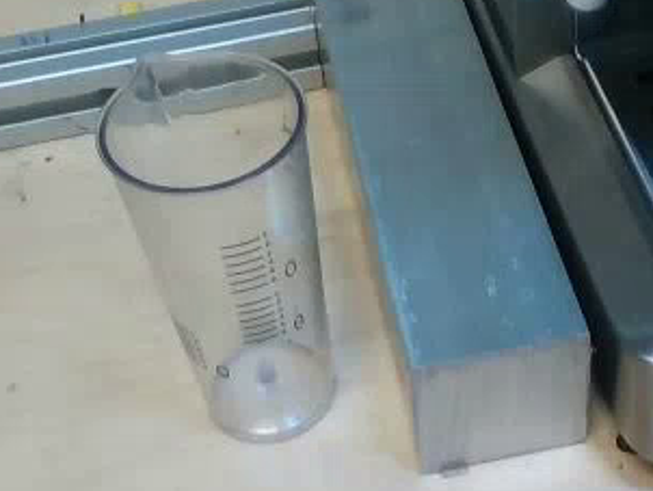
Depth reading at the surface at (x=407, y=301)?
Answer: 36.4 centimetres
In this picture, how far from the camera is the surface at (x=334, y=334)?
Answer: 42.7 centimetres
is the camera less than 70 centimetres away from the surface at (x=485, y=63)
Answer yes or no.
Answer: yes
distance from the surface at (x=407, y=301) to the surface at (x=135, y=78)?
Answer: 9.5 centimetres
Which object lies further away from the lens, the surface at (x=135, y=78) or the surface at (x=35, y=459)?
Answer: the surface at (x=35, y=459)
the camera and the surface at (x=65, y=223) less than 20 centimetres apart? Answer yes or no.
Answer: no
Could you estimate how far the surface at (x=612, y=83) is from the camera?
Answer: 41.1 centimetres
